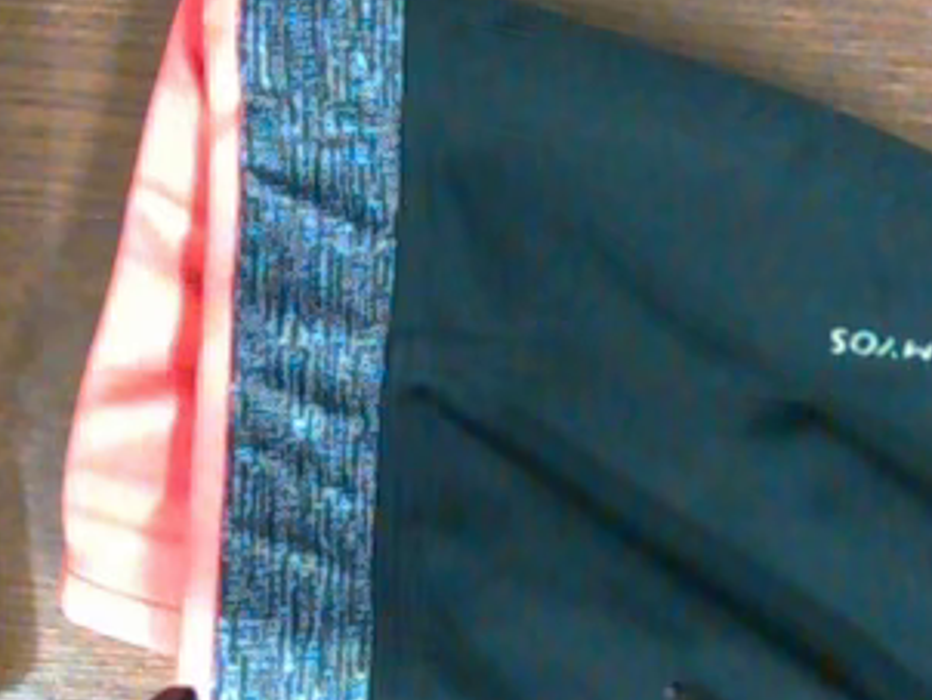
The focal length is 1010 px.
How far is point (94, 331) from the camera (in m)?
0.270
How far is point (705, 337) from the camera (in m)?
0.256
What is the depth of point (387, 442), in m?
0.255
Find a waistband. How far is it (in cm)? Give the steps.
Position in the image: (316, 319)
Edges: (232, 331), (386, 337)
Size in pixels = √((386 − 232)² + (337 − 331)²) = 154 px
Real size ≈ 3.8 cm
Distance = focal length × real size / size in pixels = 1010 × 3.8 / 154 = 24.9 cm
